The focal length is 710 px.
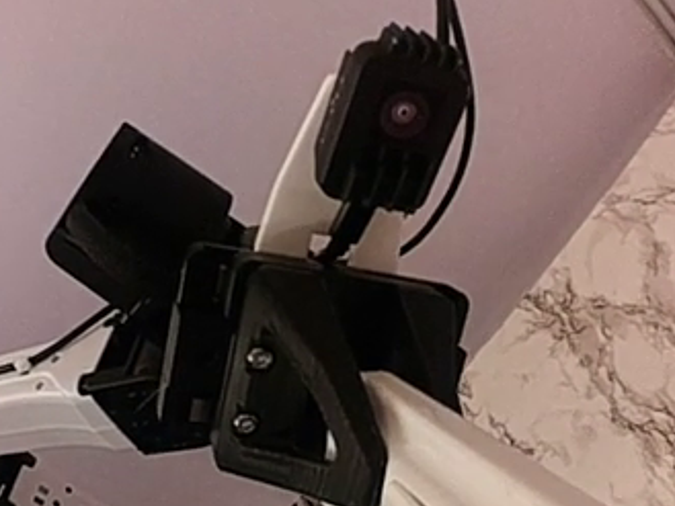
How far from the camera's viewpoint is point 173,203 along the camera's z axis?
280mm

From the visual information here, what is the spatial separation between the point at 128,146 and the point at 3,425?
21.3 cm

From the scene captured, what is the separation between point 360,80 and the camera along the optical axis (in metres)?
0.198

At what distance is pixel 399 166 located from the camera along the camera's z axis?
0.701ft

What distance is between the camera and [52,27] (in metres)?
0.622

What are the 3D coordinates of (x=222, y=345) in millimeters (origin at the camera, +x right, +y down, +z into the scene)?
(-37, 30, 226)

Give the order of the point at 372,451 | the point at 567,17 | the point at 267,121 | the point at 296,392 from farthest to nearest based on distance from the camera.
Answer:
the point at 567,17, the point at 267,121, the point at 296,392, the point at 372,451

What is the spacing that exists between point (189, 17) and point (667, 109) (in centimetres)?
52.3

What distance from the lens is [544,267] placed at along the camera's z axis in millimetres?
747

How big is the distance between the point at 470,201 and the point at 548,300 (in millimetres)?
143

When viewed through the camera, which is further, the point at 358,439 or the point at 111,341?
the point at 111,341

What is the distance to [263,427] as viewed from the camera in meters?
0.208

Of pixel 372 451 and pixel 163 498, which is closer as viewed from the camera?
pixel 372 451

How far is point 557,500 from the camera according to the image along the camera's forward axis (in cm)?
10.7

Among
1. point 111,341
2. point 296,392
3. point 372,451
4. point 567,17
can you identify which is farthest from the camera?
point 567,17

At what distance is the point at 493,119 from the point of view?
2.489 ft

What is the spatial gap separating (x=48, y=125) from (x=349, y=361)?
563mm

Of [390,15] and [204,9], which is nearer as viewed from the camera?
[204,9]

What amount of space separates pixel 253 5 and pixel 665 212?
0.447 meters

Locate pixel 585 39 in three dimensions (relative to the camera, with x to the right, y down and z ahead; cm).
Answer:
(28.8, -24.9, 76.6)

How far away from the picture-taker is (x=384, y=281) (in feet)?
0.723

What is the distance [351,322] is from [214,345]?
0.045 m

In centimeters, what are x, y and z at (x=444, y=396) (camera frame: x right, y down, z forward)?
(3.1, 4.1, 20.2)
